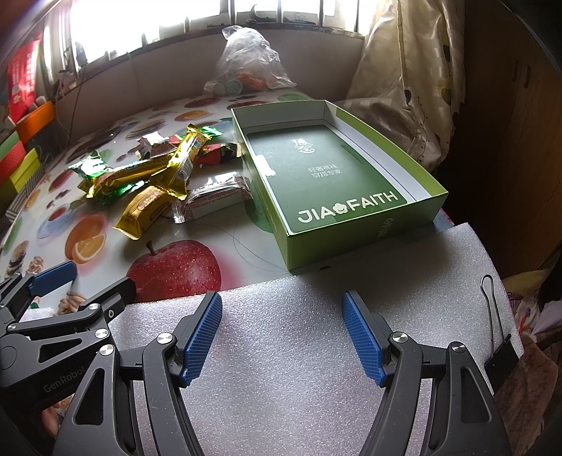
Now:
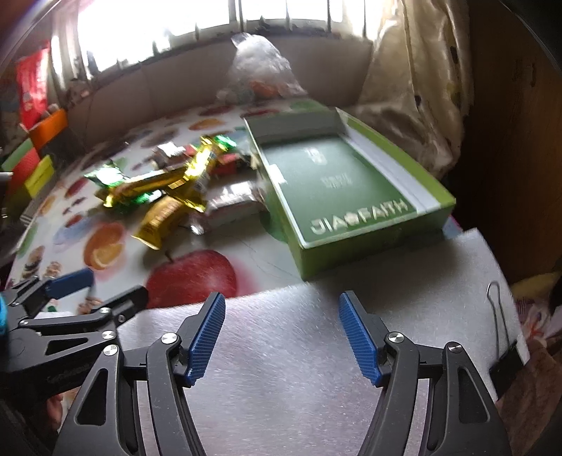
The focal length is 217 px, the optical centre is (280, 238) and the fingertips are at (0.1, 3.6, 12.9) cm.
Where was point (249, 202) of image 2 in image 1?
[233, 190]
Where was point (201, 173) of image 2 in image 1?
[184, 161]
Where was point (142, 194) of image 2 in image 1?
[125, 185]
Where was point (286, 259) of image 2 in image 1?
[271, 250]
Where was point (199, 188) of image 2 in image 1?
[182, 177]
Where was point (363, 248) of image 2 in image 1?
[352, 240]
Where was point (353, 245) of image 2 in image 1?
[341, 236]
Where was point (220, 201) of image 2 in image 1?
[203, 190]
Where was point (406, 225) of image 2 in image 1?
[397, 216]
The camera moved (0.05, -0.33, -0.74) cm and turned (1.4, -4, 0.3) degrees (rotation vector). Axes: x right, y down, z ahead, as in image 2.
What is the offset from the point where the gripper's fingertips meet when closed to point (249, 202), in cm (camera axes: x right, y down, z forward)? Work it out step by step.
Same point in image 1: (233, 190)
Lens distortion: small
With the camera's turn undone = (233, 190) rotated by (-1.4, 4, -0.3) degrees = (249, 196)
Parallax in y = 196 − 202 = -6 px, too small to triangulate
Depth by eye ≈ 18.4 cm
Right of the camera ≈ -2.7 cm
Down from the camera ≈ -3.2 cm
Offset = (right, down, depth) − fingertips = (-2.7, -3.2, 18.4) − (0.1, 3.6, 12.9) = (-2.8, -6.8, 5.5) cm
Between the fingers? no
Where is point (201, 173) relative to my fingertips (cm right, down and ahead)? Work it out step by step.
Same point in image 1: (184, 161)
Lens distortion: too large to triangulate
Depth by eye ≈ 19.3 cm
Right of the camera ≈ -7.6 cm
Down from the camera ≈ -6.3 cm
Offset = (right, down, depth) − fingertips = (-7.6, -6.3, 19.3) − (0.1, 3.6, 12.9) = (-7.7, -9.9, 6.4) cm
Between the fingers? no
